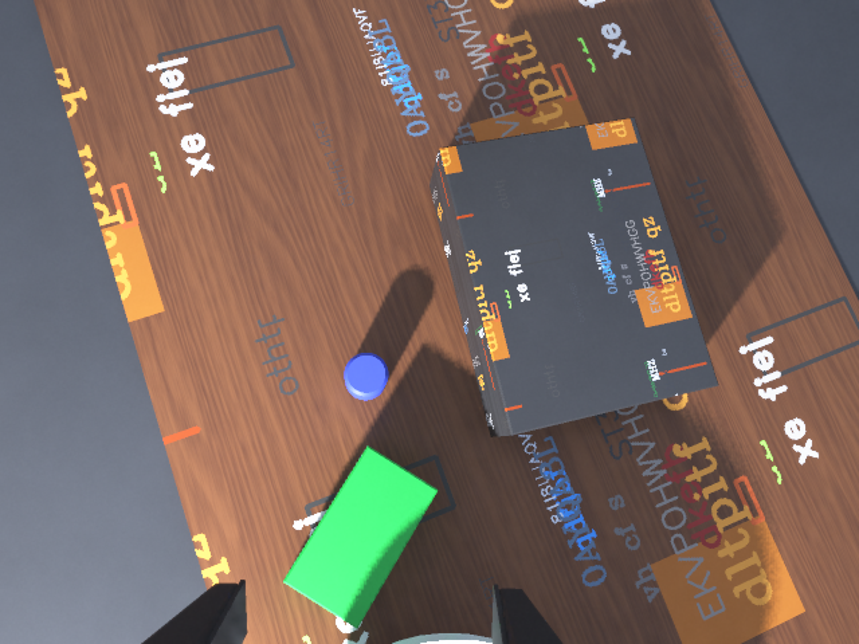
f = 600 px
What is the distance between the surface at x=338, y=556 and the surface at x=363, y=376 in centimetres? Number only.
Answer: 8
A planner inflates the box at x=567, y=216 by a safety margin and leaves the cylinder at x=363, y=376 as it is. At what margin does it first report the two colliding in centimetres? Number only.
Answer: 4
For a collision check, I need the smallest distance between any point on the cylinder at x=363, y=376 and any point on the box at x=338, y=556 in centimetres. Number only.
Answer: 2
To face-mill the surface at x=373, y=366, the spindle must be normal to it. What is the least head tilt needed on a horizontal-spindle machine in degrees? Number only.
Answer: 89
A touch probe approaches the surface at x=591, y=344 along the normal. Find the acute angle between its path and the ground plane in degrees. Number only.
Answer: 90
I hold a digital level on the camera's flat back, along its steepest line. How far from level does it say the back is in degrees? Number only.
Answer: 14
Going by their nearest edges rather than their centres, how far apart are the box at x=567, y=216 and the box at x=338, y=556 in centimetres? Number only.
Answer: 4
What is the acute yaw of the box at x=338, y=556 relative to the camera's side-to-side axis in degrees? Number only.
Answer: 58
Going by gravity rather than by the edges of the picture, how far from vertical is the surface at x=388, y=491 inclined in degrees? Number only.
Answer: 90
